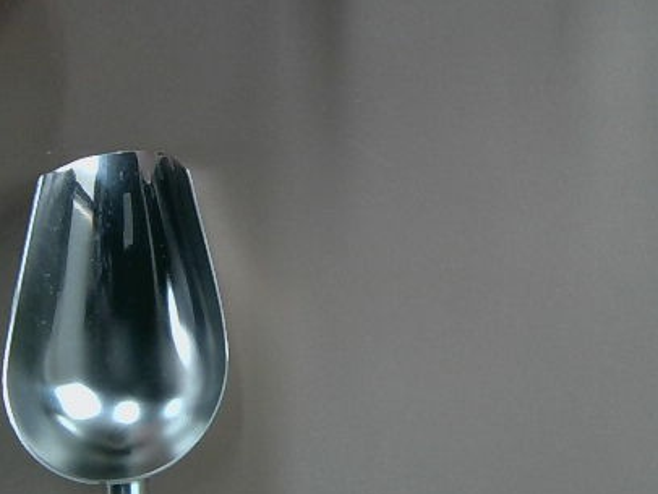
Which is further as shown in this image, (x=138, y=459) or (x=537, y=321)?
(x=537, y=321)

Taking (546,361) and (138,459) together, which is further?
(546,361)

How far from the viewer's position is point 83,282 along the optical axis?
0.34 metres

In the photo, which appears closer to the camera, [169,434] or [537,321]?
[169,434]

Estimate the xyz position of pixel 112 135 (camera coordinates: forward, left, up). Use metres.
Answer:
(0.365, 0.104, 0.054)

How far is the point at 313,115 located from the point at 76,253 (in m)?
0.13

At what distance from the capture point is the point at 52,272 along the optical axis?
13.50 inches

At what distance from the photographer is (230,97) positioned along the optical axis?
0.36 meters

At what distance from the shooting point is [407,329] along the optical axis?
1.187ft

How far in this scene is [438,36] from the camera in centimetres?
35.5

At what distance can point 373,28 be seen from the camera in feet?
1.17

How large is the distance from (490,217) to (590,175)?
5.2 centimetres

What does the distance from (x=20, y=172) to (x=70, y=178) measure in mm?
37

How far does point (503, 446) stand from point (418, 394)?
0.05m

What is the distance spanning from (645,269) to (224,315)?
204 mm

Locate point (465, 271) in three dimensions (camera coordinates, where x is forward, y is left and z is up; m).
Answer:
(0.359, -0.066, -0.012)

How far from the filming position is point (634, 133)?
0.35 metres

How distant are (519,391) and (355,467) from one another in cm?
8.7

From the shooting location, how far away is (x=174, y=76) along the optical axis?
14.27 inches

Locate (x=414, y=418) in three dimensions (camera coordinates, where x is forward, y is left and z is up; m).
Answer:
(0.363, -0.041, -0.083)

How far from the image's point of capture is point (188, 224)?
0.34 metres
